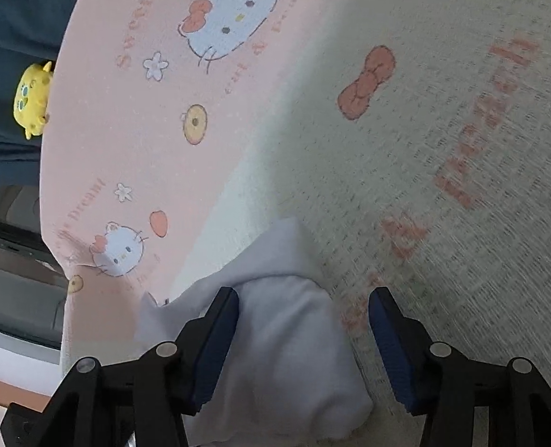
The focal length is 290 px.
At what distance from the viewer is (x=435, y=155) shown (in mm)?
111

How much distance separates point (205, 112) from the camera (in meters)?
0.402

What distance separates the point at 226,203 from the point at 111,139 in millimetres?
344

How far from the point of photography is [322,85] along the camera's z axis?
0.205 m

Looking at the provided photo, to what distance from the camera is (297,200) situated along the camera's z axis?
0.659ft

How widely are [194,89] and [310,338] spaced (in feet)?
1.334

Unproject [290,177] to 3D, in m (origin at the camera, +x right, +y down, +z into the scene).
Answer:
(0.011, -0.034, 0.214)

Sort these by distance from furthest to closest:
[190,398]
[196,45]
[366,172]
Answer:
[196,45]
[366,172]
[190,398]

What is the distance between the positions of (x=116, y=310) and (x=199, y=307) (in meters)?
0.566

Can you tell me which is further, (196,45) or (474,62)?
(196,45)

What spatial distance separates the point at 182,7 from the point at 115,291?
0.592m

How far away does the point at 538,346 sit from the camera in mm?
59

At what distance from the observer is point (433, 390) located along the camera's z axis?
0.060 m

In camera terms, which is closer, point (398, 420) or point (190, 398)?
point (190, 398)

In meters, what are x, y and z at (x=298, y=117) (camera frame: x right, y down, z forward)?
(0.018, -0.086, 0.225)

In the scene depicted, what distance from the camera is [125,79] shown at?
42.4 centimetres

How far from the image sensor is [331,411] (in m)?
0.107
